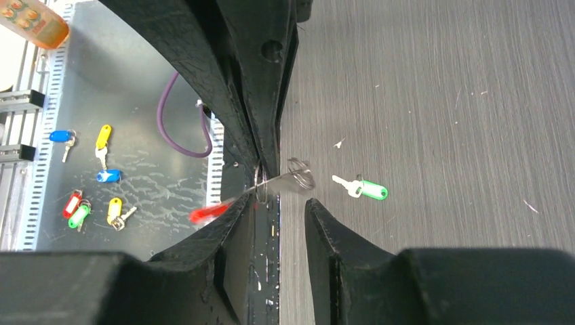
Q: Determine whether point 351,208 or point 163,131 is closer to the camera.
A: Point 351,208
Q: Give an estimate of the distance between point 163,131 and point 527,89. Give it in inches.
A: 24.2 inches
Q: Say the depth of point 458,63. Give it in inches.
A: 18.9 inches
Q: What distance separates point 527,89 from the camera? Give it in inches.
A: 17.9 inches
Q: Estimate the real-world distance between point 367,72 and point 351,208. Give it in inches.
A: 9.2 inches
